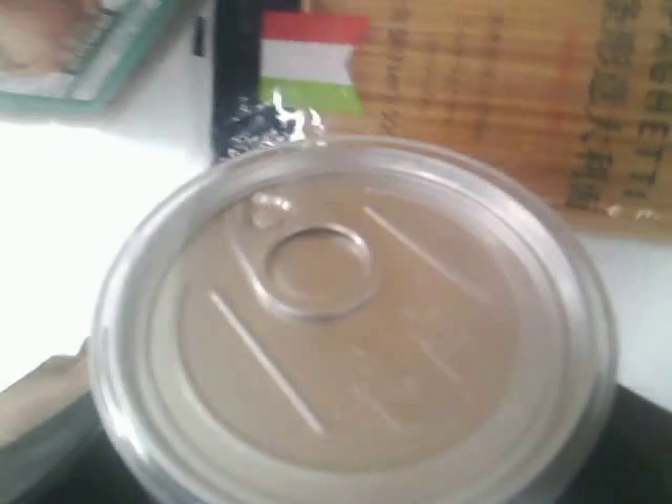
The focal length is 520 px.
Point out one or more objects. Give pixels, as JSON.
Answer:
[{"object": "foil-topped jar", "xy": [347, 315]}]

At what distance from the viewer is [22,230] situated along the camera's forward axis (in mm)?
230

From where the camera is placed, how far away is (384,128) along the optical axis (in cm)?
16.4

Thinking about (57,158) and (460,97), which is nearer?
(460,97)

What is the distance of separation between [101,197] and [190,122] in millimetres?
53

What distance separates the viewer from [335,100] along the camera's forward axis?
0.543ft

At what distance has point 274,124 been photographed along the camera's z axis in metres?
0.17

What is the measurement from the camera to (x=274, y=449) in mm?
71

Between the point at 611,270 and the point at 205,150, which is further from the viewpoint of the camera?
the point at 205,150

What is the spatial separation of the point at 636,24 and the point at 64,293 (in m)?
0.24

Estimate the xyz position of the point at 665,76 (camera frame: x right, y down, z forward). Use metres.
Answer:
(0.089, -0.042, 0.141)

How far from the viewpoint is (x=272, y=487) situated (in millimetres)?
62

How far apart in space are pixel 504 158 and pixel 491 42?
3.4 centimetres

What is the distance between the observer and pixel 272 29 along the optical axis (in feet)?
0.55

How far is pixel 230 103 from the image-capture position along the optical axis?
7.14 inches

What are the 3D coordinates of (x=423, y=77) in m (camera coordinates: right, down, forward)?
(0.027, -0.046, 0.157)

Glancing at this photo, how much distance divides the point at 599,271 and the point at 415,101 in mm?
89

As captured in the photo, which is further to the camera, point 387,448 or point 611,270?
point 611,270
